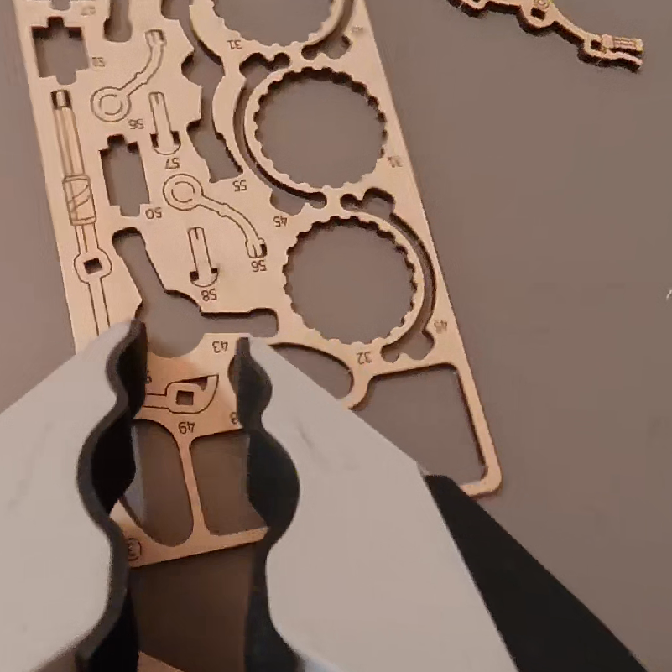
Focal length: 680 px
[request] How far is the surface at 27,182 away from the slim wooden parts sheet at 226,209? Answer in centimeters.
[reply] It comes to 4.8 cm.
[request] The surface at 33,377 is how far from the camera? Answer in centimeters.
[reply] Around 14.2 cm.
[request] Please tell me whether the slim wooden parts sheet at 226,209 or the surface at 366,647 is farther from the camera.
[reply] The slim wooden parts sheet at 226,209 sits farther back.
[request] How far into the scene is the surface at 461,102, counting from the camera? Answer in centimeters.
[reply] 19.8 cm.
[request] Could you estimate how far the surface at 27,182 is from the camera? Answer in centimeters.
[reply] Around 15.5 cm.
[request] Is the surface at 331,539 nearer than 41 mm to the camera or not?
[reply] nope
